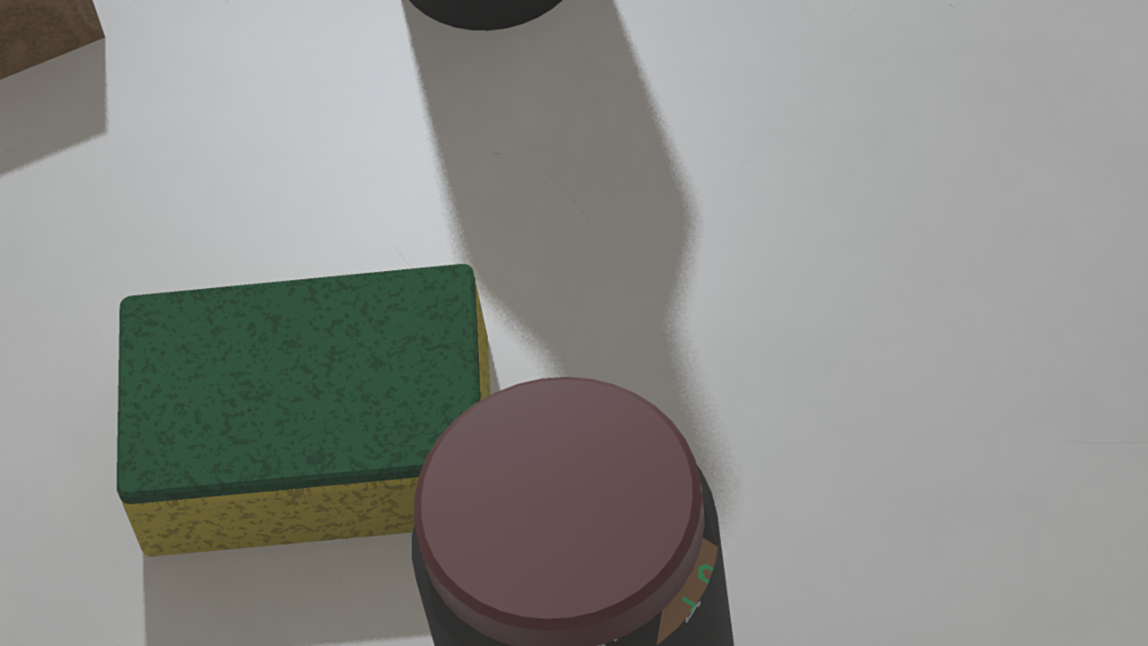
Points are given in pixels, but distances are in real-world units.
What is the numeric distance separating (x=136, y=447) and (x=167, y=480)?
1.4cm

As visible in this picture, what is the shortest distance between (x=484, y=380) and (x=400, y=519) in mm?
46

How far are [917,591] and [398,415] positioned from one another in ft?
0.484

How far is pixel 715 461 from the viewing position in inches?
39.14

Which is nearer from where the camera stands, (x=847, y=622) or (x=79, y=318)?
(x=847, y=622)

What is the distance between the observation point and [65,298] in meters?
1.043

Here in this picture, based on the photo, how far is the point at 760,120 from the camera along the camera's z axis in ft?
3.455

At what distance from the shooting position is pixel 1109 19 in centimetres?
106.0

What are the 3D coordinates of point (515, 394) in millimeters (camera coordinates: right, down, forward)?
(-14, 17, 866)

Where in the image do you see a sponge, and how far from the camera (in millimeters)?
(291, 405), 974 millimeters

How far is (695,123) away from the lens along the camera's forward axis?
1.055 metres

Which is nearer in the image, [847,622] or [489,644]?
[489,644]

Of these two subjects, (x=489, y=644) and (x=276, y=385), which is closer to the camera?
(x=489, y=644)

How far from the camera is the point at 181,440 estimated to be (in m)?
0.971

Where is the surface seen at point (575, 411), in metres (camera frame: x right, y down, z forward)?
(0.000, 0.021, 0.862)

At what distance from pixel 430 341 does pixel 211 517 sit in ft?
0.250

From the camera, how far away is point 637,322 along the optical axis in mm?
1020

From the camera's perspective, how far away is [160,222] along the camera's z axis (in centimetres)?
105.4
